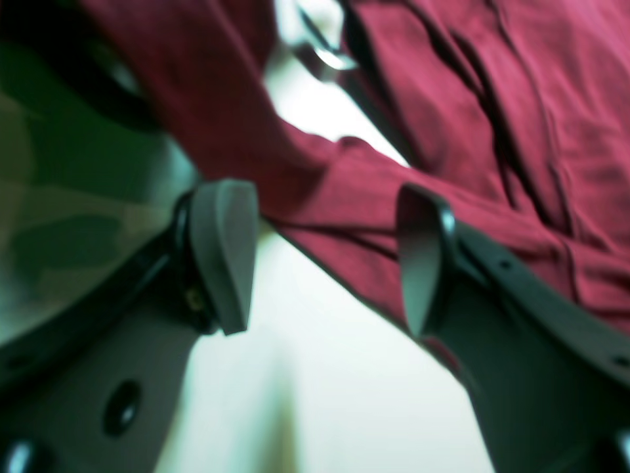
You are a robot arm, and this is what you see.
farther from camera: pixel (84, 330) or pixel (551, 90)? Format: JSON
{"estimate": "pixel (551, 90)"}
